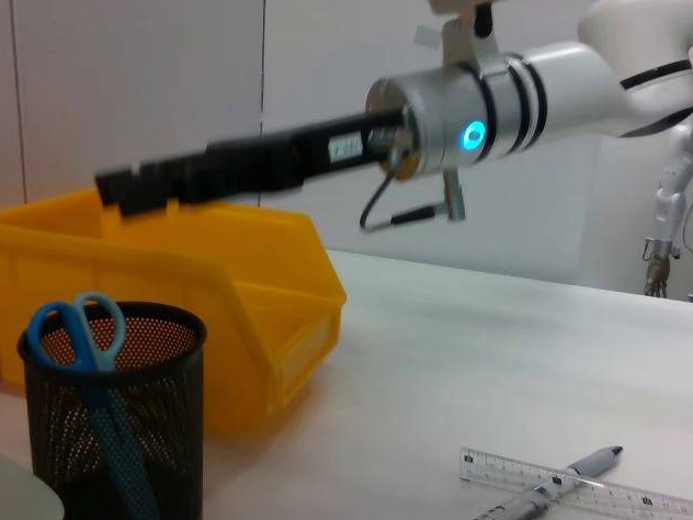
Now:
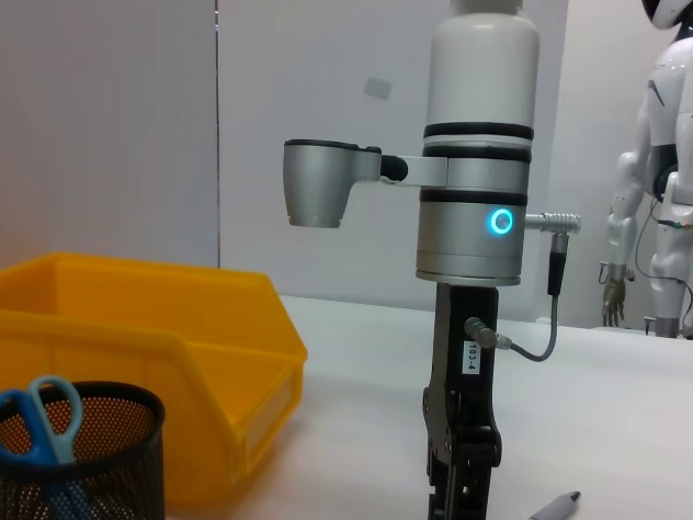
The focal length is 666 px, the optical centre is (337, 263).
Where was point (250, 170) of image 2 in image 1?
[293, 119]
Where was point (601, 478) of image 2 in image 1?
[643, 435]
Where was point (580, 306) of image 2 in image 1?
[621, 281]
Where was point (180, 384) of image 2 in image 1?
[221, 312]
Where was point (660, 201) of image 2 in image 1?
out of view
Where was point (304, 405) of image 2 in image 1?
[340, 350]
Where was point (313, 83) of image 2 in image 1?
[361, 31]
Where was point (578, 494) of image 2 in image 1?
[620, 448]
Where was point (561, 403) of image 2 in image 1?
[604, 362]
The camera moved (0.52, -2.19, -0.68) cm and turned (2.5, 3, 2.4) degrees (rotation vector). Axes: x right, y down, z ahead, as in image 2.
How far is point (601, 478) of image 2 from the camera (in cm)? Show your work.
In image 1: (643, 435)
Lens distortion: small
Corrected for the turn = (643, 435) rotated by (-2.5, -3, -2.4) degrees = (612, 450)
Shift in y = 450 - 478 = -28 px
Pixels from centre = 450 - 263 = 187 px
Depth = (focal length * move down - pixels from centre * move ahead) / shift = (666 * (-2.19) - 187 * (-0.68)) / (-28) = (-1458.54 - (-127.16)) / (-28) = -1331.38 / (-28) = 47.5 cm
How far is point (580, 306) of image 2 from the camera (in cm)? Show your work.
In image 1: (621, 281)
Lens distortion: small
Corrected for the turn = (621, 281) rotated by (-2.5, -3, -2.4) degrees = (582, 298)
Shift in y = 298 - 306 = -8 px, too small to triangulate
Depth by eye ~ 254.8 cm
